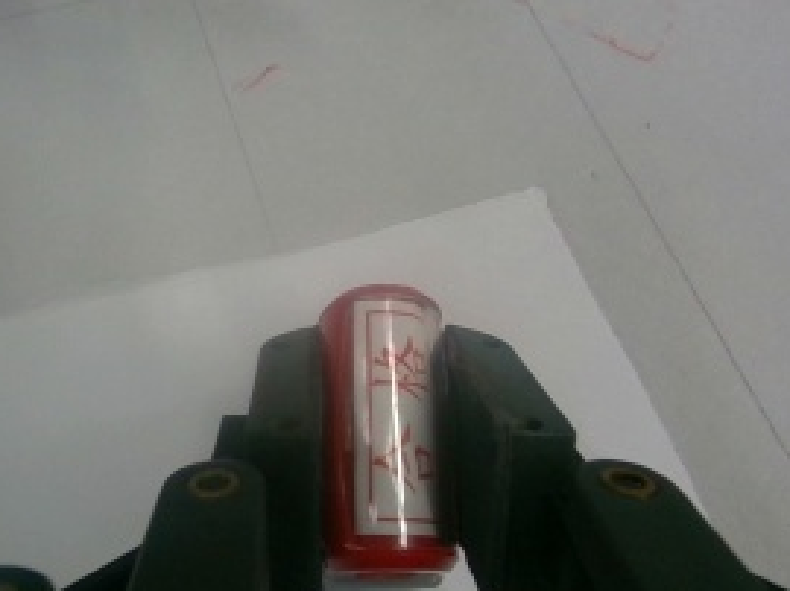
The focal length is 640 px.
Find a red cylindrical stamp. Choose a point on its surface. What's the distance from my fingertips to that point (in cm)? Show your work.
Where the fingertips would meet: at (374, 384), depth ≈ 11.2 cm
Red cylindrical stamp: at (381, 320), depth ≈ 9.5 cm
Forward = object depth − fingertip depth = 9.5 − 11.2 = -1.7 cm
Right of the fingertips ≈ 0.0 cm
Down from the fingertips ≈ -1.1 cm
Total distance = √(forward² + right² + down²) = √((-1.7)² + 0.0² + (-1.1)²) = 2.0 cm
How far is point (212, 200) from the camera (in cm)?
15.5
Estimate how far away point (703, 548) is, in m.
0.060
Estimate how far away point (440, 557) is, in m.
0.084
